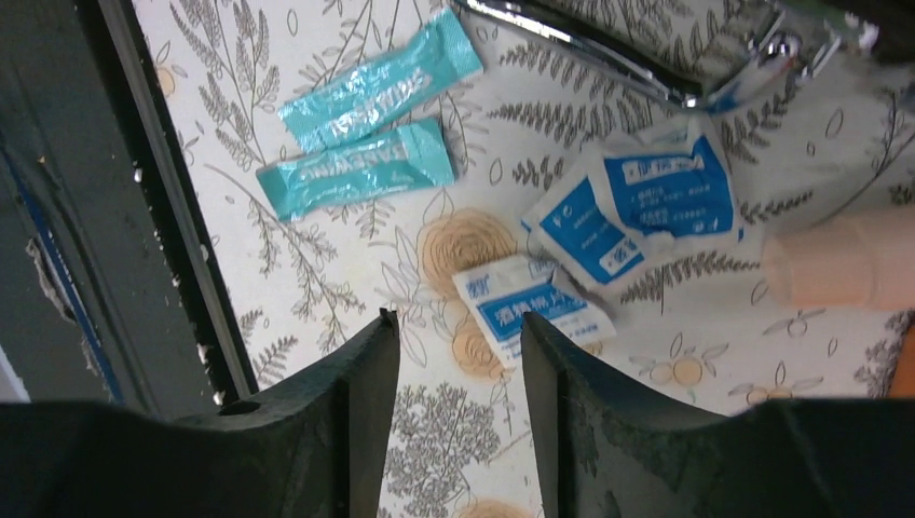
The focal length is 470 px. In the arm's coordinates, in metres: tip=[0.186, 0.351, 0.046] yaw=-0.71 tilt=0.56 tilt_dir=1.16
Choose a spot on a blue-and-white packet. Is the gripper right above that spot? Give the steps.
Blue-and-white packet: at (506, 288)
Going straight down, the gripper lands at: (479, 276)
Gap right in the picture ≈ 0.012 m
Gap up in the picture ≈ -0.004 m
Picture right, in the arm's axes = (cos(yaw), sin(yaw)) = (cos(-0.71), sin(-0.71)) = (0.758, -0.652)
Picture up, in the arm's axes = (-sin(yaw), cos(yaw)) = (0.652, 0.758)
Move = gap right * picture right + gap up * picture up = 0.012 * (0.758, -0.652) + (-0.004) * (0.652, 0.758) = (0.006, -0.011) m
New position = tip + move = (0.186, 0.351) + (0.006, -0.011) = (0.192, 0.340) m
Length of the move = sqrt(0.006^2 + (-0.011)^2) = 0.013 m
Lined up (within 0.02 m)? 0.013 < 0.02, so yes
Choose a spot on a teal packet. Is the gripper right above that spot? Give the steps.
Teal packet: at (392, 83)
Going straight down, the gripper lands at: (479, 276)
Gap right in the picture ≈ -0.029 m
Gap up in the picture ≈ 0.072 m
Picture right, in the arm's axes = (cos(yaw), sin(yaw)) = (cos(-0.71), sin(-0.71)) = (0.758, -0.652)
Picture up, in the arm's axes = (-sin(yaw), cos(yaw)) = (0.652, 0.758)
Move = gap right * picture right + gap up * picture up = -0.029 * (0.758, -0.652) + 0.072 * (0.652, 0.758) = (0.025, 0.073) m
New position = tip + move = (0.186, 0.351) + (0.025, 0.073) = (0.211, 0.424) m
Length of the move = sqrt(0.025^2 + 0.073^2) = 0.077 m
Lined up (within 0.02 m)? 0.077 >= 0.02, so no
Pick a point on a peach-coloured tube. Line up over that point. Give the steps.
Peach-coloured tube: at (840, 263)
Going straight down, the gripper lands at: (479, 276)
Gap right in the picture ≈ 0.113 m
Gap up in the picture ≈ 0.021 m
Picture right, in the arm's axes = (cos(yaw), sin(yaw)) = (cos(-0.71), sin(-0.71)) = (0.758, -0.652)
Picture up, in the arm's axes = (-sin(yaw), cos(yaw)) = (0.652, 0.758)
Move = gap right * picture right + gap up * picture up = 0.113 * (0.758, -0.652) + 0.021 * (0.652, 0.758) = (0.099, -0.058) m
New position = tip + move = (0.186, 0.351) + (0.099, -0.058) = (0.285, 0.293) m
Length of the move = sqrt(0.099^2 + (-0.058)^2) = 0.115 m
Lined up before the move (within 0.02 m)? 0.115 >= 0.02, so no
